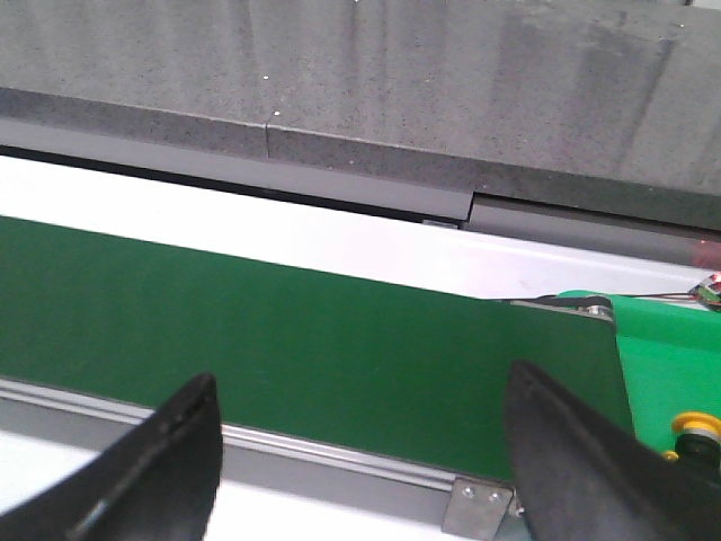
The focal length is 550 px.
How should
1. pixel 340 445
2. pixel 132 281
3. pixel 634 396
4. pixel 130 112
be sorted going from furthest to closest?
pixel 130 112
pixel 634 396
pixel 132 281
pixel 340 445

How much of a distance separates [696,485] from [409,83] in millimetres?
635

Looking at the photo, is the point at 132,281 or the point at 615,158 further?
the point at 615,158

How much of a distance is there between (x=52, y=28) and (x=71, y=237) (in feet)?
1.346

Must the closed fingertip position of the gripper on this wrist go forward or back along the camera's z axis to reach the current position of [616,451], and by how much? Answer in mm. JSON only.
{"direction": "back", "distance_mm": 38}

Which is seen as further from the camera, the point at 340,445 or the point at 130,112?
the point at 130,112

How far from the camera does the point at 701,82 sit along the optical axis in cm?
71.2

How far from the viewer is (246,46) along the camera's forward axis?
0.715 m

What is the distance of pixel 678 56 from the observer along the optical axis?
0.776m

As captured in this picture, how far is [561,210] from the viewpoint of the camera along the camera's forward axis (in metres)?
0.597

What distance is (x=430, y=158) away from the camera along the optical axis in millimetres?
550

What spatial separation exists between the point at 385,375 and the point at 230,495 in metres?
0.135

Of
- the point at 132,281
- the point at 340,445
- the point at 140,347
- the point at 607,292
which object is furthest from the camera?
the point at 607,292

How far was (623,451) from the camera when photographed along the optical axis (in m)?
0.079

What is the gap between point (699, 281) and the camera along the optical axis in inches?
22.16

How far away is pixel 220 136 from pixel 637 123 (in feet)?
1.485

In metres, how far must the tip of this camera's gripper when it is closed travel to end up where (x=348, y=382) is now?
0.258

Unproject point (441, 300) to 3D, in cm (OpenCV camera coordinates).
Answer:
(6.5, 3.3, 42.9)

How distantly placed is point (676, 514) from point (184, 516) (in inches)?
2.80

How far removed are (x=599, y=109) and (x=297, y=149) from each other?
347mm

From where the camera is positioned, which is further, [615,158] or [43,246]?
[615,158]

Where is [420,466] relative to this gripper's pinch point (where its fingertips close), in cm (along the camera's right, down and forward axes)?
(3.5, 9.1, 21.3)

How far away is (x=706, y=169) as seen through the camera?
21.51 inches

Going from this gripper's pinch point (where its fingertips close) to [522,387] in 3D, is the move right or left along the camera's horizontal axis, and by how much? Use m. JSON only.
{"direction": "right", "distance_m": 0.027}

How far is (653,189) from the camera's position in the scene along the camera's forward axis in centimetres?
52.3

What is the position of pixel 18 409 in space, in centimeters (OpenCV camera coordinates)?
(-25.4, 11.4, 42.0)

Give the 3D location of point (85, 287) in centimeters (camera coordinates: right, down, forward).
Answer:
(-20.5, 2.3, 42.1)
